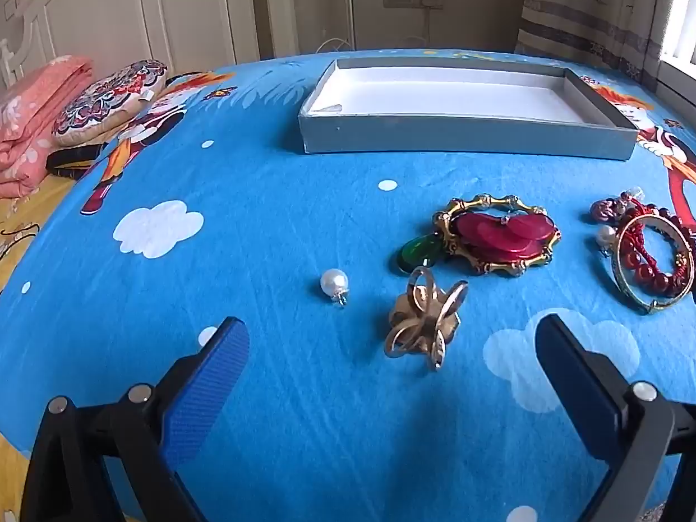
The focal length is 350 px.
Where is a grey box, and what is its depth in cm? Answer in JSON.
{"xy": [367, 103], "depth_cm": 33.7}
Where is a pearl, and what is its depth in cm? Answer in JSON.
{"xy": [332, 283], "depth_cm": 16.3}
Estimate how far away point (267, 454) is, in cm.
10.9
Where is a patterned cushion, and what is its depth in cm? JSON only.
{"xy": [120, 96], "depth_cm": 57.2}
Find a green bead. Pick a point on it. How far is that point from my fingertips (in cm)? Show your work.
Where the fingertips would meet: at (391, 313), depth ≈ 13.1 cm
Green bead: at (423, 250), depth ≈ 18.3 cm
Forward = object depth − fingertip depth = 18.3 − 13.1 = 5.2 cm
Right of the fingertips ≈ 1.7 cm
Down from the fingertips ≈ -2.0 cm
Total distance = √(forward² + right² + down²) = √(5.2² + 1.7² + (-2.0)²) = 5.8 cm
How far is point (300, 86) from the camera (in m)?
0.39
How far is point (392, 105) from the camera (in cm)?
33.1
